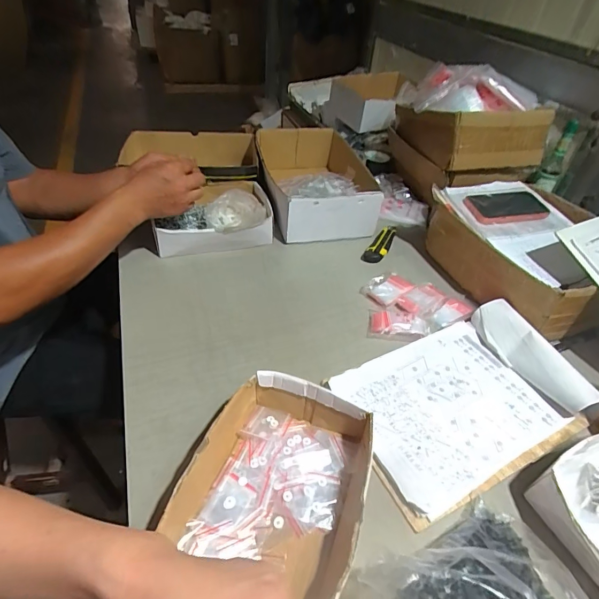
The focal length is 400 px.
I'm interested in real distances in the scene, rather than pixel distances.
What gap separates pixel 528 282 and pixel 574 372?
14.5 centimetres

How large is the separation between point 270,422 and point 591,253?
0.555 meters

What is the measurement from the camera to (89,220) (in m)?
0.625

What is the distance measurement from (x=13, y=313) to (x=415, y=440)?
58.4cm

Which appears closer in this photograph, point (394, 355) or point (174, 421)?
point (174, 421)

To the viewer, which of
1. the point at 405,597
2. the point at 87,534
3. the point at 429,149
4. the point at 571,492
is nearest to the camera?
the point at 87,534

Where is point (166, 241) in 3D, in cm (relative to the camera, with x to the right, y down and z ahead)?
(-25.1, -11.0, 76.0)

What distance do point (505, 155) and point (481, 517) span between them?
69.1 centimetres

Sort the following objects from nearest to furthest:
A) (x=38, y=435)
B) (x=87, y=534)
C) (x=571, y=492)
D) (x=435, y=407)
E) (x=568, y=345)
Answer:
(x=87, y=534)
(x=571, y=492)
(x=435, y=407)
(x=568, y=345)
(x=38, y=435)

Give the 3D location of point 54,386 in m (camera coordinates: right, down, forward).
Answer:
(-0.456, 0.162, 0.748)

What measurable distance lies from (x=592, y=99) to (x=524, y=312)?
493mm

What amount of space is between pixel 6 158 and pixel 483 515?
3.433 ft

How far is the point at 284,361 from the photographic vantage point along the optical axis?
60.7 cm

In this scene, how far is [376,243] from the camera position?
2.667 ft

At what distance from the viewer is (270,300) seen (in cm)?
70.4

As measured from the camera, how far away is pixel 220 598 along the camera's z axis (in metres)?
0.238

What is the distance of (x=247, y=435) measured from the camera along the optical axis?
0.504m

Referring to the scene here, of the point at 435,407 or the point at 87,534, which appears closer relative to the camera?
the point at 87,534

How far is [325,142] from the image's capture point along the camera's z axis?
936 mm

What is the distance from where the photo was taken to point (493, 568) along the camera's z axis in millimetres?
346

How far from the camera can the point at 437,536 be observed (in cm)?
44.2

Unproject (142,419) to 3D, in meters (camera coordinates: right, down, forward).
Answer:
(-0.204, 0.156, 0.524)

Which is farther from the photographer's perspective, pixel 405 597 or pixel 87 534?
pixel 405 597
